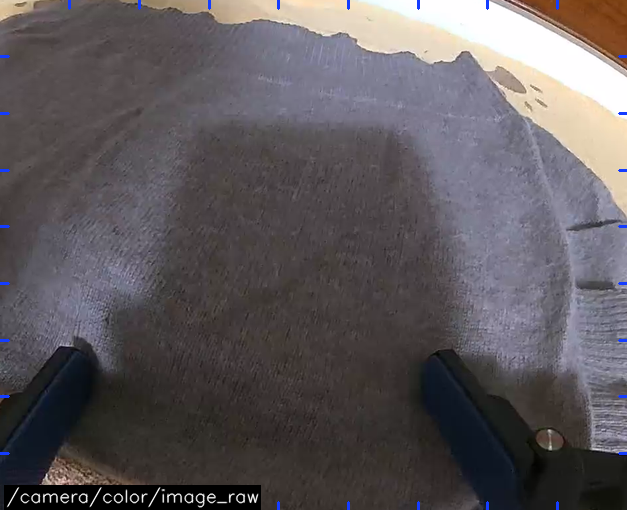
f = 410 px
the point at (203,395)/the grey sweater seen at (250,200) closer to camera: the point at (203,395)
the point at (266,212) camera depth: 13.9 cm
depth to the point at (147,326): 11.0 cm
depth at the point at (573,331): 12.7 cm
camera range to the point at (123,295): 11.2 cm
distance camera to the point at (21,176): 12.5 cm
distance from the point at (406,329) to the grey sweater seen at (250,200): 6.9 cm
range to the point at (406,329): 12.2 cm
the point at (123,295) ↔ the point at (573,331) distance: 15.6 cm
